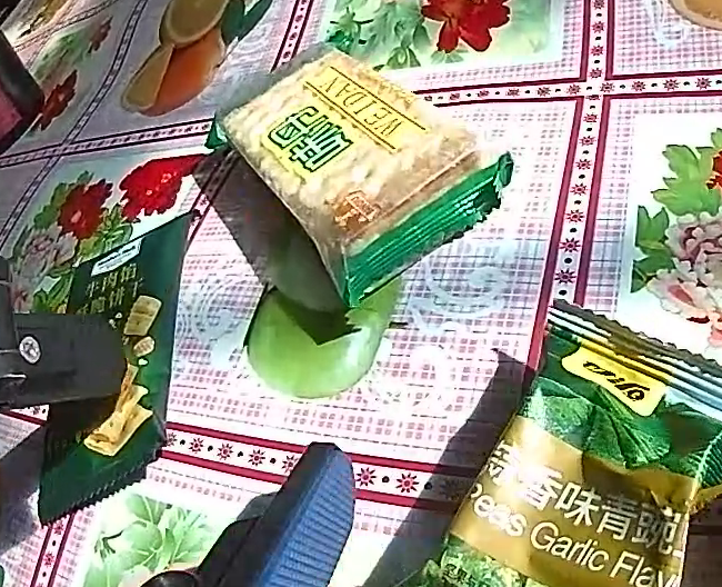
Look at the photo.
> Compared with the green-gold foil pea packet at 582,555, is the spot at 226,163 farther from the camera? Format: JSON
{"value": true}
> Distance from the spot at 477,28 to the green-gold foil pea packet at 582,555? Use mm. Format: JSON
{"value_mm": 180}
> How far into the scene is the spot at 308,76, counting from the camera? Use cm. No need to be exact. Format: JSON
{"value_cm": 22}
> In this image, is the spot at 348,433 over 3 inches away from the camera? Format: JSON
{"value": true}
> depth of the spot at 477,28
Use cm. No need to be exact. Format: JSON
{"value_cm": 22}
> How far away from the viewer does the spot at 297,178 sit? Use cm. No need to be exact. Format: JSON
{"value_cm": 18}
